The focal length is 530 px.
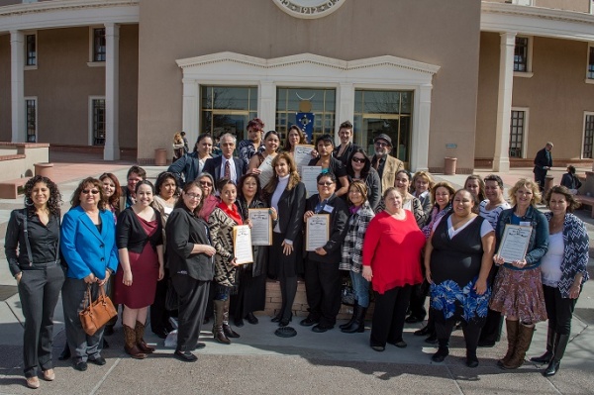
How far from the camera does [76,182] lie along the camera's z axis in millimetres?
16547

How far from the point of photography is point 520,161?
2650 cm

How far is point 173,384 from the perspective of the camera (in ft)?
15.3

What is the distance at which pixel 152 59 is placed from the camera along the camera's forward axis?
2219 centimetres

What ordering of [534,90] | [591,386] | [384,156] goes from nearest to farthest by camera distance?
[591,386], [384,156], [534,90]

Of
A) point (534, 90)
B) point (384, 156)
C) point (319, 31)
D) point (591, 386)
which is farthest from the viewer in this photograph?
point (534, 90)

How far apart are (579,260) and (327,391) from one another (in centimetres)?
263

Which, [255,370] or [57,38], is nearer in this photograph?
[255,370]

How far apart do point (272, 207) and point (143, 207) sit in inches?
63.5

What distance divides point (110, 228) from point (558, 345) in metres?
4.40

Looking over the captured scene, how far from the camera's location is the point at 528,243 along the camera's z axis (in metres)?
4.94

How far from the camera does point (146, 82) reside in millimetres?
22328

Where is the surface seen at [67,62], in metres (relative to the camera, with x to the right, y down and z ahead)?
(-12.18, -7.16, 28.06)

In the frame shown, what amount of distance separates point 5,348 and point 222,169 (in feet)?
10.4

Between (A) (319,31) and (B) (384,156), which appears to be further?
(A) (319,31)

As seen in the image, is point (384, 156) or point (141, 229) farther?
point (384, 156)

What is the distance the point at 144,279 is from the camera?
202 inches

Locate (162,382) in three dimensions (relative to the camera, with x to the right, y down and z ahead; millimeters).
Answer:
(-1189, 1641, 4680)

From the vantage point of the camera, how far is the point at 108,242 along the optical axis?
16.1ft

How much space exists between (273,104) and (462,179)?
8.18m

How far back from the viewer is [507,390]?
4.71 metres

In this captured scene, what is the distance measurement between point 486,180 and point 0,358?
5.32 meters

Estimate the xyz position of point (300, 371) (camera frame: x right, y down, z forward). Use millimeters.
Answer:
(33, 1646, 4988)
